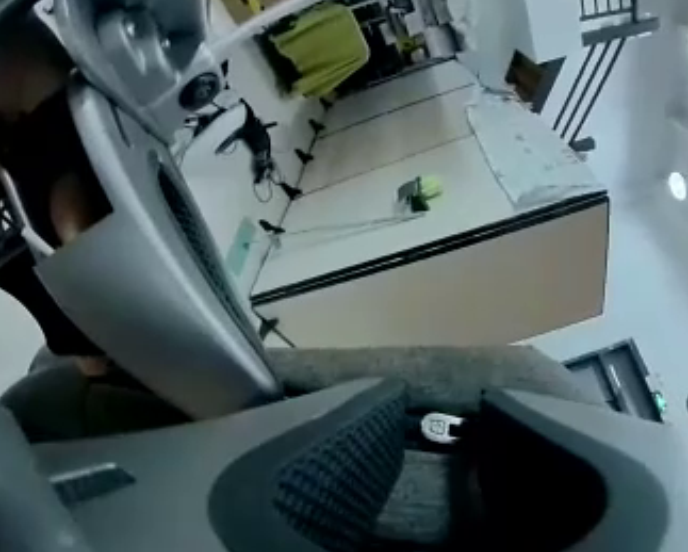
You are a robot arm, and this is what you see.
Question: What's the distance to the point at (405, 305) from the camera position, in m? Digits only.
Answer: 1.511

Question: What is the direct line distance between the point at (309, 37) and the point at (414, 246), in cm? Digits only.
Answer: 191.4

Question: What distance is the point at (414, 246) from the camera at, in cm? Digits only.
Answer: 132.6

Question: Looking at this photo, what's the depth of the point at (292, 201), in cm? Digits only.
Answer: 218.4

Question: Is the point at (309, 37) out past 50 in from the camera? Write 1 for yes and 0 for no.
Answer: 1

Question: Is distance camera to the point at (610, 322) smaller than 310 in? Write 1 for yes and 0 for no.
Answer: 1

